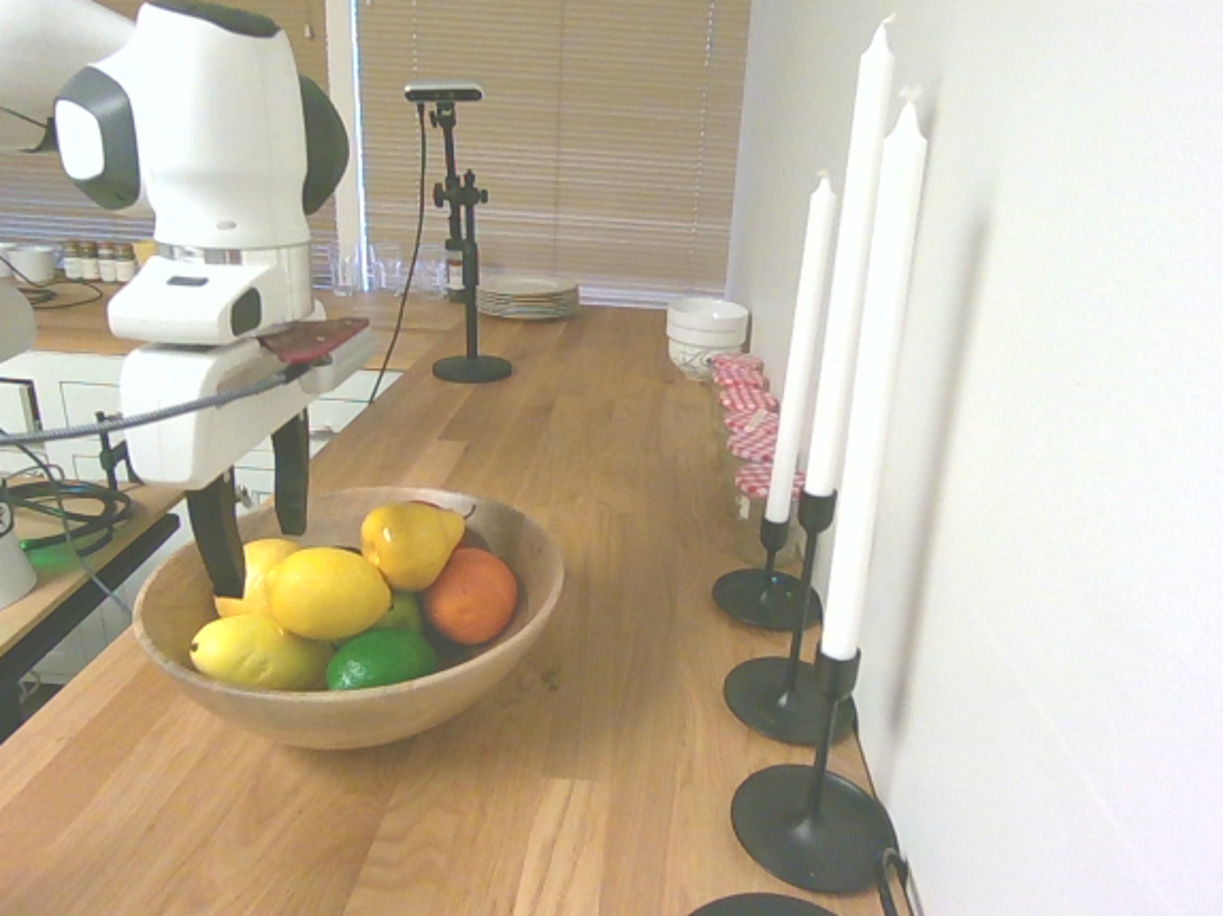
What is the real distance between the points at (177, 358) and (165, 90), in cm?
14.2
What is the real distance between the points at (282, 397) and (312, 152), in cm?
17.0
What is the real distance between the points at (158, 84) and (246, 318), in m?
0.129
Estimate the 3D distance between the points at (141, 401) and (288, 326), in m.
0.108
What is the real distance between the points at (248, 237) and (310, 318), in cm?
11.5
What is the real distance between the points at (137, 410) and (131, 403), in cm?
0.5
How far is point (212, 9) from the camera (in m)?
0.440
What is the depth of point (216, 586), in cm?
52.6
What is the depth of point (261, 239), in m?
0.473
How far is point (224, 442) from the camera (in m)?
0.478
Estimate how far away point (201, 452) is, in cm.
45.4
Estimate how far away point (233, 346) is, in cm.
46.2
